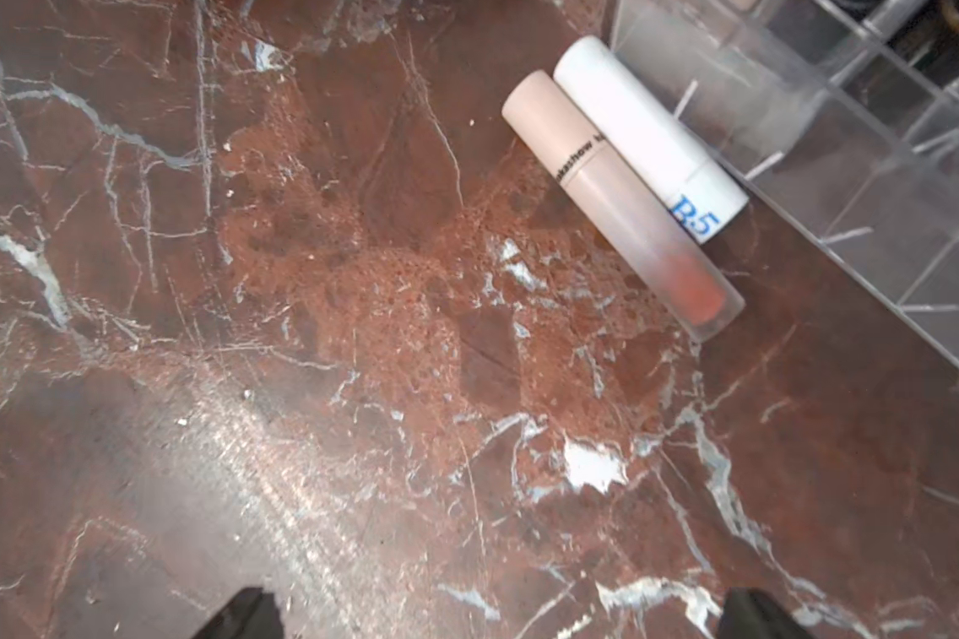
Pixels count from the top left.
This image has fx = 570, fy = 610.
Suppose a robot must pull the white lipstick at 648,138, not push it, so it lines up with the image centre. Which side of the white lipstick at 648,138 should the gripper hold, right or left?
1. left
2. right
1.
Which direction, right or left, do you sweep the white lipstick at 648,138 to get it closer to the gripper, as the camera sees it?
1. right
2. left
2.
